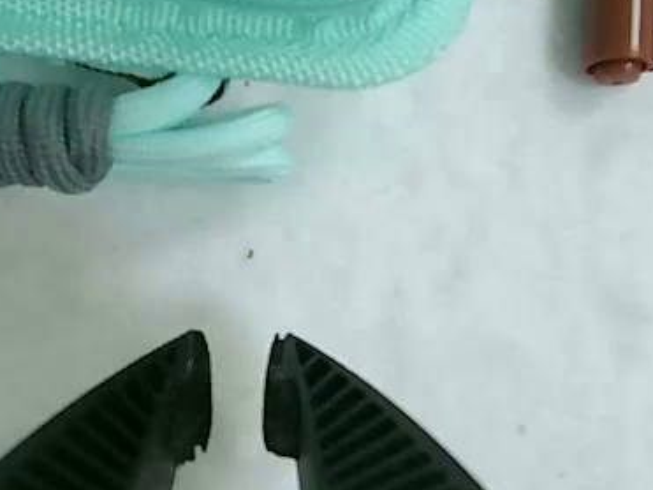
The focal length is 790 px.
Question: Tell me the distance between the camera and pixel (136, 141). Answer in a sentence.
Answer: The camera is 14.5 cm from pixel (136, 141).

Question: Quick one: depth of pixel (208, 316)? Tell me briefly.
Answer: 17.1 cm or so.

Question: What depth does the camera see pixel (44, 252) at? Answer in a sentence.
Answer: It's roughly 16.9 cm from the lens.

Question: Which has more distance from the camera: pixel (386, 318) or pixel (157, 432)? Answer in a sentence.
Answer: Pixel (386, 318) sits farther back.

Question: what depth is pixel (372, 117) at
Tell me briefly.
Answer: 17.9 cm.

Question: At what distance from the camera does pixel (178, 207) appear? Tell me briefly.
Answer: Close to 17.3 cm.

